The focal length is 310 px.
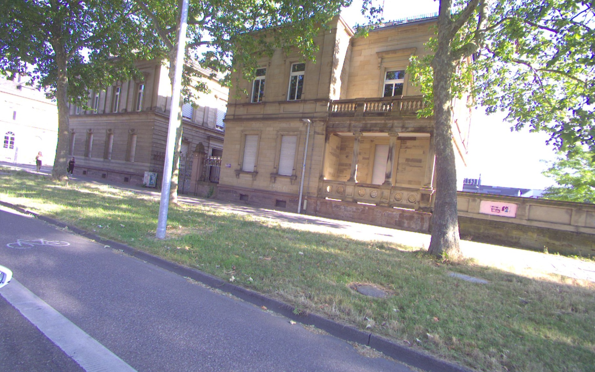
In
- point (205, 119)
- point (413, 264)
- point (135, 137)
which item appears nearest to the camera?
point (413, 264)

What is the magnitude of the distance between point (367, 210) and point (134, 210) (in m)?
9.21

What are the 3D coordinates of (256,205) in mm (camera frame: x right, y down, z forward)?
(-2382, 584, 16988)

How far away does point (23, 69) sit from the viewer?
1811cm

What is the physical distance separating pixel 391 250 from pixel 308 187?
26.2 ft

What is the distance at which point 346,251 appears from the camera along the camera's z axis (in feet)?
22.7

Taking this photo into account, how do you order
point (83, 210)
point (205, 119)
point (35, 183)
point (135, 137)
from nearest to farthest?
point (83, 210)
point (35, 183)
point (135, 137)
point (205, 119)

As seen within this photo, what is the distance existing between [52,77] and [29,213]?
46.1 ft

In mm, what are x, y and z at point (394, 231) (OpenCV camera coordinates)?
(3743, 1400, 11991)

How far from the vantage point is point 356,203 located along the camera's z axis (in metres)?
14.1

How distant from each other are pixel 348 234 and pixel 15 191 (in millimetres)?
13426

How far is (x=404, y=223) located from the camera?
12821 millimetres

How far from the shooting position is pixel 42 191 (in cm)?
1287

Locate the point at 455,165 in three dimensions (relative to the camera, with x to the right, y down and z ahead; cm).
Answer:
(363, -65, 710)

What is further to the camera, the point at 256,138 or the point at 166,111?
the point at 166,111

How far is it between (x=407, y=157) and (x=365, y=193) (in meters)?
2.89

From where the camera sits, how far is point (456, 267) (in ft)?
21.7

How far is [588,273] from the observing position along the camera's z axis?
7.55 meters

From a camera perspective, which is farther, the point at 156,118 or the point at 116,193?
the point at 156,118

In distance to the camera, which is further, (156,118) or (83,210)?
(156,118)

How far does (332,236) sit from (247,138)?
1067 cm

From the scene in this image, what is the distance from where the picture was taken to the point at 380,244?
324 inches

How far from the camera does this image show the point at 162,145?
23160mm
